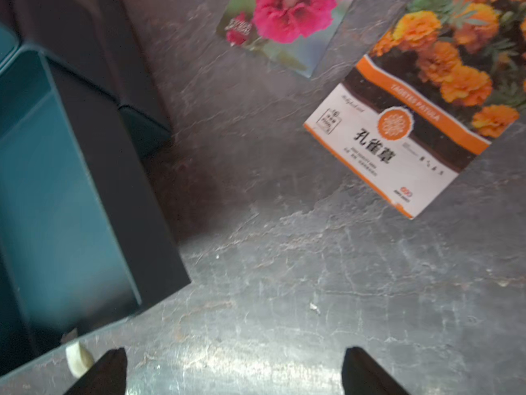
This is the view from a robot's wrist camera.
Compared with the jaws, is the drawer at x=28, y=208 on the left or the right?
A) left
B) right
A) left
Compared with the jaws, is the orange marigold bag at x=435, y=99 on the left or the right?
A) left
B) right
B) right
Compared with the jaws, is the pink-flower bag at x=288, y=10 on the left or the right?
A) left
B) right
B) right
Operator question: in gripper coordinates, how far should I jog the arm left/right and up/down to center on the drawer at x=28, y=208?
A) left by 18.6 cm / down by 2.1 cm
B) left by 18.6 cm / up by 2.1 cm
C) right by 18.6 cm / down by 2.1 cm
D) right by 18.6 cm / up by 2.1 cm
A) left by 18.6 cm / down by 2.1 cm
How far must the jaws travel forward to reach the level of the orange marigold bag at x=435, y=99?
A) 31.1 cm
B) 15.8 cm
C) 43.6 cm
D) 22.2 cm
B) 15.8 cm
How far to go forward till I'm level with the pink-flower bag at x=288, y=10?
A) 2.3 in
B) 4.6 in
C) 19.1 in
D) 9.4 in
D) 9.4 in
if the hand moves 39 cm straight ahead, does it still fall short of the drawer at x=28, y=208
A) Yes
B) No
B) No
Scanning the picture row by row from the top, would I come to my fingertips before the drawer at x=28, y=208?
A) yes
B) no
B) no
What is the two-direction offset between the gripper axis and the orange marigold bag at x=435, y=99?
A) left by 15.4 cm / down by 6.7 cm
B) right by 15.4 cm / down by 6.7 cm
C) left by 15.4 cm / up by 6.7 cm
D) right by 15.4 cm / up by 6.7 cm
D) right by 15.4 cm / up by 6.7 cm
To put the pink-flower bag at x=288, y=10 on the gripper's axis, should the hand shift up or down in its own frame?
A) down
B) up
B) up
